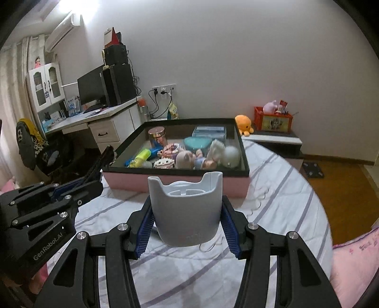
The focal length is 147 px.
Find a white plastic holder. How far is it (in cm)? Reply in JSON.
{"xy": [187, 211], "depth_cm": 9.0}
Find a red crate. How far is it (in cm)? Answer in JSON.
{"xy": [272, 121], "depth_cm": 99.9}
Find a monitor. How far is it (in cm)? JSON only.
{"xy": [92, 88], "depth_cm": 119.2}
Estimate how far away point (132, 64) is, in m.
1.15
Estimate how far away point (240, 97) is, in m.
1.15
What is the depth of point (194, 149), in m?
0.30
